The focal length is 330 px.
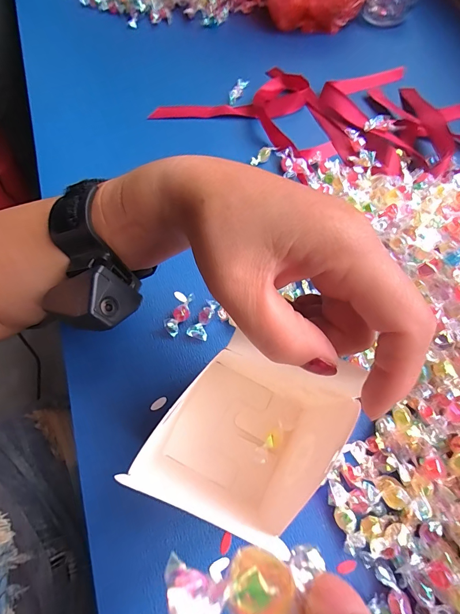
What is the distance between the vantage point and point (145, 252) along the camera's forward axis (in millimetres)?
204

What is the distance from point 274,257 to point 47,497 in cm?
43.8

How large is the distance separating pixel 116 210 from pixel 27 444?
1.287 feet

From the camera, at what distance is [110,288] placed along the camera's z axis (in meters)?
0.188

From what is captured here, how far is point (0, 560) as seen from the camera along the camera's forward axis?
0.220 metres

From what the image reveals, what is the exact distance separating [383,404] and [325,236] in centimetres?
7.2

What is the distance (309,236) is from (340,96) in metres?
0.390

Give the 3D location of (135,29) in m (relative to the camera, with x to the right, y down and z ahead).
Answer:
(-0.139, -0.406, 0.482)

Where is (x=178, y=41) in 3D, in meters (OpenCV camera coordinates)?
(-0.079, -0.409, 0.509)

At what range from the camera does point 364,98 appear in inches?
16.32

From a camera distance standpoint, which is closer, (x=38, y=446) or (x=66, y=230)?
(x=66, y=230)

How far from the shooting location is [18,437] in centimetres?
43.6

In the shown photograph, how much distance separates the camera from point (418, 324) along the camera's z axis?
119 mm

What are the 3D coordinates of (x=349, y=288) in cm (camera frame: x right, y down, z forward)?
(4.5, -0.7, 12.5)

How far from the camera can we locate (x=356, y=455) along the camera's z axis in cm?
24.9

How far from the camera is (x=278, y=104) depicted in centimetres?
39.3

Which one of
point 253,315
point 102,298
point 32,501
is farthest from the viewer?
point 32,501

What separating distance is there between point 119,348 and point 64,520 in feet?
0.894

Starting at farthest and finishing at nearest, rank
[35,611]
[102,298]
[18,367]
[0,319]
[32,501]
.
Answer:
[18,367] > [32,501] > [35,611] > [0,319] > [102,298]

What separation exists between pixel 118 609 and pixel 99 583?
0.065 ft

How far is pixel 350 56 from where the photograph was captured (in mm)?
495

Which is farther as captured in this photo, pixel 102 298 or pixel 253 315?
pixel 102 298
